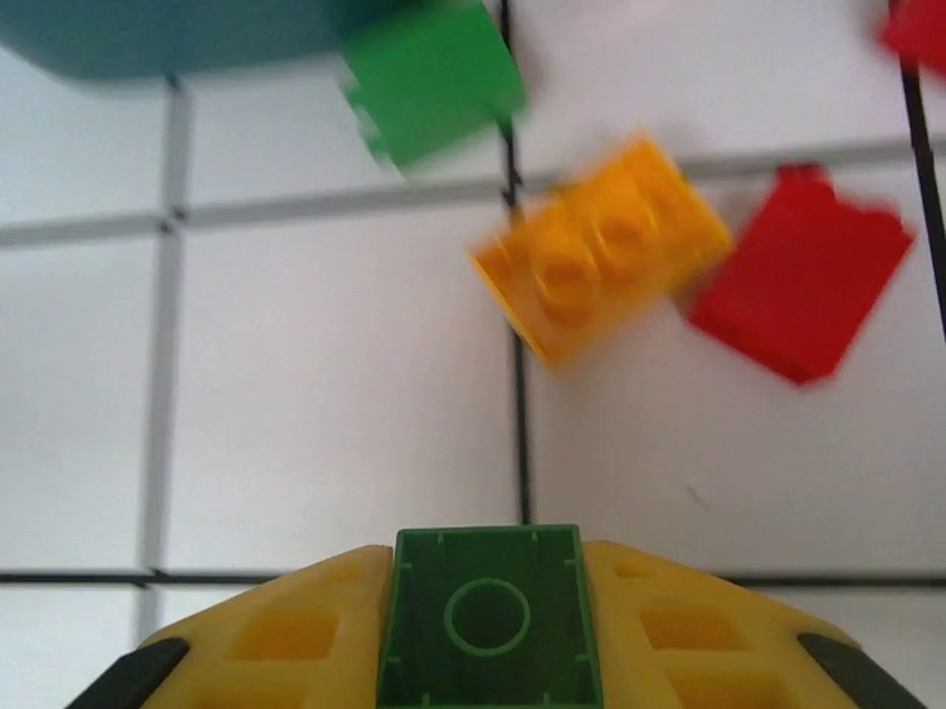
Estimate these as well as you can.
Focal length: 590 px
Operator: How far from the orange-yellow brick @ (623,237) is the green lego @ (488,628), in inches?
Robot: 3.2 in
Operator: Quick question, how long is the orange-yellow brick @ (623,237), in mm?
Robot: 47 mm
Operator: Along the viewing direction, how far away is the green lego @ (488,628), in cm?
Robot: 9.4 cm
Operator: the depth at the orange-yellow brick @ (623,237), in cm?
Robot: 12.5 cm
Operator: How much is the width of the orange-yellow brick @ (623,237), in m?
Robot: 0.031 m
